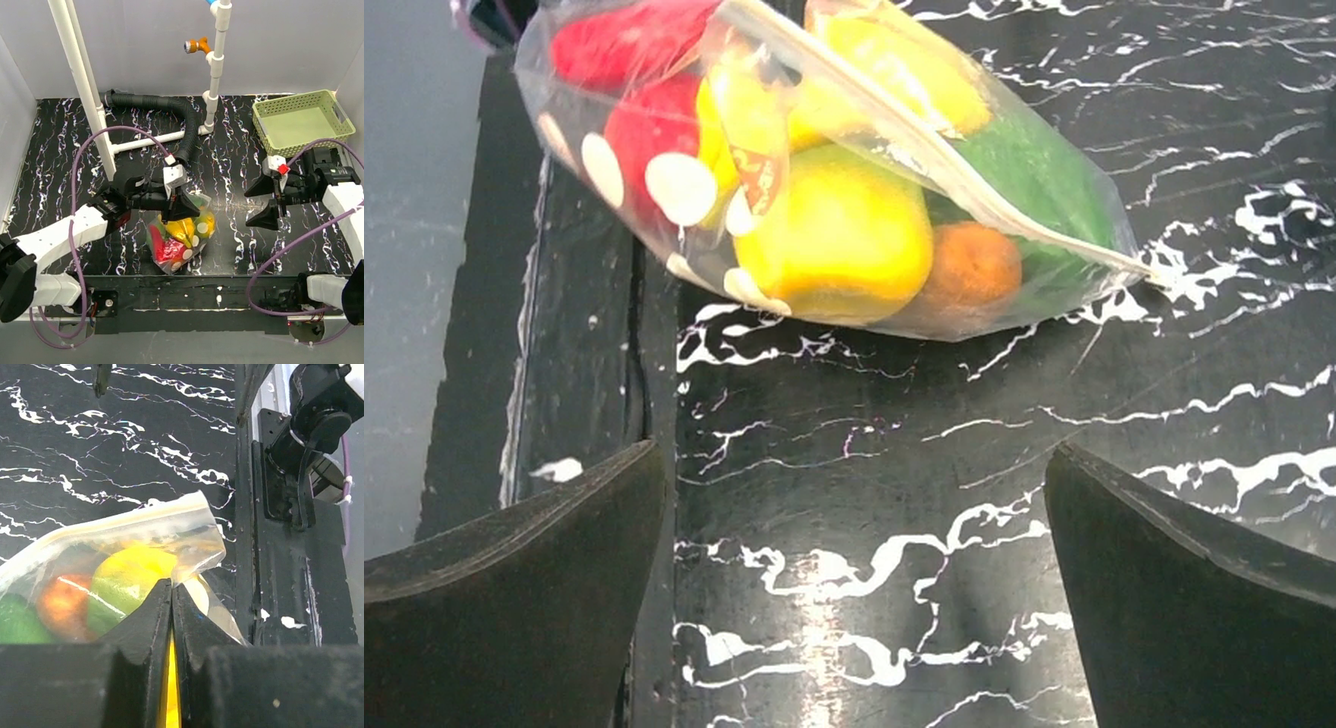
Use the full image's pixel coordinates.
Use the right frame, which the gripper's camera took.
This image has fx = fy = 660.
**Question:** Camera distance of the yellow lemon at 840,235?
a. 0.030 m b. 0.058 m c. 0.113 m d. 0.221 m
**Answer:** d.

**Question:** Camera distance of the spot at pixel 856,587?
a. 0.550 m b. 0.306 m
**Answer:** b.

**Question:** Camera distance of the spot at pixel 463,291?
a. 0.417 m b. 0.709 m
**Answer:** a.

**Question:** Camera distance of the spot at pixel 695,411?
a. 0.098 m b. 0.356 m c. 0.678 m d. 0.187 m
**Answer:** b.

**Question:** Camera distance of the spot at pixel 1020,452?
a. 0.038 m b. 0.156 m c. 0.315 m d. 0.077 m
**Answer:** c.

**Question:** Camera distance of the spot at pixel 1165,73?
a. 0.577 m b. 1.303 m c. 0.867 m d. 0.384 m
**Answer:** d.

